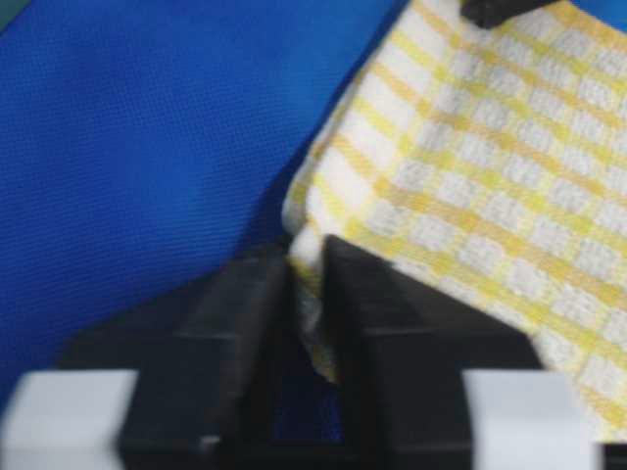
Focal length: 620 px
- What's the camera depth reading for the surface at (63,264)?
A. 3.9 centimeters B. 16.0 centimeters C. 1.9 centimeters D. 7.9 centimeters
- B.
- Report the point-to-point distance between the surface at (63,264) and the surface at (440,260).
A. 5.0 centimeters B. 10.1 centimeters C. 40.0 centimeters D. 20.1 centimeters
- B.
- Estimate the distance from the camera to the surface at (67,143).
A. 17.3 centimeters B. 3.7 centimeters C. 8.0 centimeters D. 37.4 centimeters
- A.
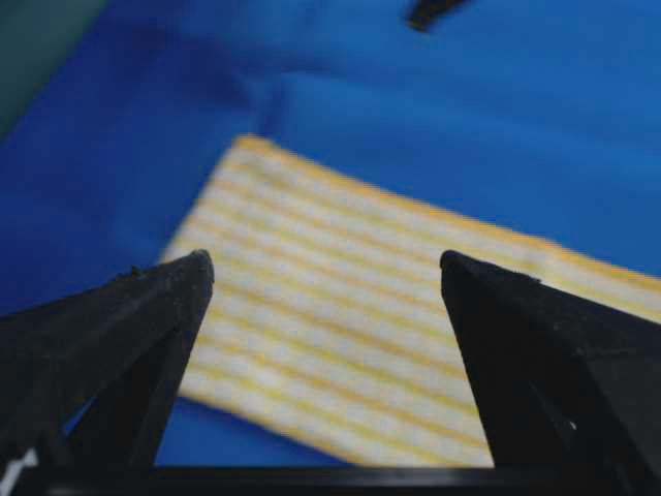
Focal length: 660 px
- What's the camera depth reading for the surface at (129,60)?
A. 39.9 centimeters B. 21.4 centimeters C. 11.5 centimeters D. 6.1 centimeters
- A.
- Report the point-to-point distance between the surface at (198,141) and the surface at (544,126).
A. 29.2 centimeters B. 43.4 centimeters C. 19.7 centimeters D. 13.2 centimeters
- C.
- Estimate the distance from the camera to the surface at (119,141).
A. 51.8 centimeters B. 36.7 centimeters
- B.
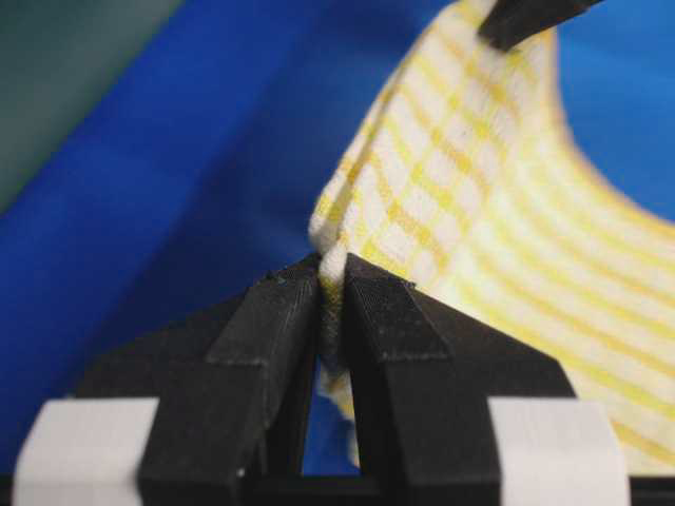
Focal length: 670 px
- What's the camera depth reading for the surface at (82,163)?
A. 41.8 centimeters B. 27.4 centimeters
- B.
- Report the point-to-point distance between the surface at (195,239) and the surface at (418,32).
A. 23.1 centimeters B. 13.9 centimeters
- B.
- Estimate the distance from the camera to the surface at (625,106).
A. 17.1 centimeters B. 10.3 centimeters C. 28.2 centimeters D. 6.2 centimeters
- C.
